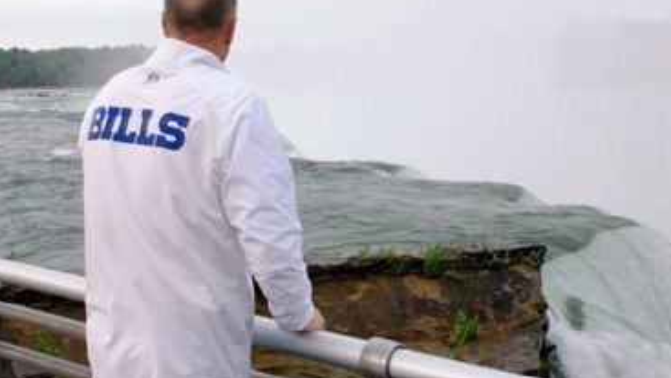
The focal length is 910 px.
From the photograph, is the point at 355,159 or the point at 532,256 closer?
the point at 532,256

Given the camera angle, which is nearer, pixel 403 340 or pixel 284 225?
pixel 284 225

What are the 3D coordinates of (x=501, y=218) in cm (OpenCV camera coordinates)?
(245, 43, 1325)

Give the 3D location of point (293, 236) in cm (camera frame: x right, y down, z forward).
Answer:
(-9, 11, 206)

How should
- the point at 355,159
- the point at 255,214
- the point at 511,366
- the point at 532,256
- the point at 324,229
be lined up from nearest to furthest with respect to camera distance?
1. the point at 255,214
2. the point at 511,366
3. the point at 532,256
4. the point at 324,229
5. the point at 355,159

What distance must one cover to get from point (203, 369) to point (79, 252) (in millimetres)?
10241

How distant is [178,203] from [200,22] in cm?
43

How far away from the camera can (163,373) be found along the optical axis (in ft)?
7.01

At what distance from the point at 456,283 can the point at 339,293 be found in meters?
0.94

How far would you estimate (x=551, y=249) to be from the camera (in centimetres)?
1090

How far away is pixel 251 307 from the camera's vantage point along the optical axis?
2193mm

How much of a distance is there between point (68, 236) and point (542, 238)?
668 cm

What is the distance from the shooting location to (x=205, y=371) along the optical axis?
2131 mm

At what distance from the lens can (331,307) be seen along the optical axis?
698 cm

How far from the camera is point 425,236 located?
38.3 ft

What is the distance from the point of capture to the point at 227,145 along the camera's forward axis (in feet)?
6.60

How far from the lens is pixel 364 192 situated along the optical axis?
16686 mm

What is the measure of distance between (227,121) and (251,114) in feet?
0.18

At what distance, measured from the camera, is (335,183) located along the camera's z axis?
18097 millimetres

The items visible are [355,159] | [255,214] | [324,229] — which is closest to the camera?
[255,214]

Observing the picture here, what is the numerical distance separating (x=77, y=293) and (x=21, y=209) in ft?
47.4

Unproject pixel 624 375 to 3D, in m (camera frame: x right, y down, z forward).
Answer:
(2.60, 1.68, 8.04)
